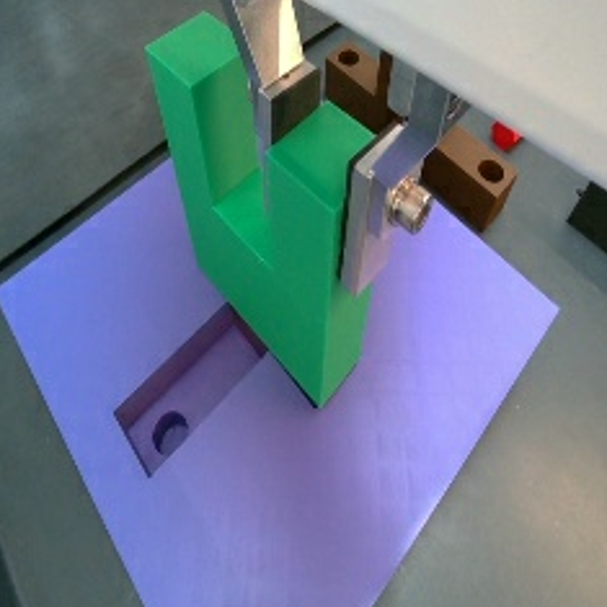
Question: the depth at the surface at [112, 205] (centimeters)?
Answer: approximately 25.8 cm

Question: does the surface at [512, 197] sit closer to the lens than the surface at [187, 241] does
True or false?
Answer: false

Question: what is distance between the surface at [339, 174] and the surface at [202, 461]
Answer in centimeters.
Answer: approximately 12.0 cm

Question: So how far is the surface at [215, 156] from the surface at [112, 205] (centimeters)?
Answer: approximately 11.4 cm

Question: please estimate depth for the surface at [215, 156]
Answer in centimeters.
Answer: approximately 18.0 cm

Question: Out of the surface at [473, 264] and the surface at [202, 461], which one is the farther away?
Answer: the surface at [473, 264]

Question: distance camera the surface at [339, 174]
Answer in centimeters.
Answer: approximately 13.3 cm

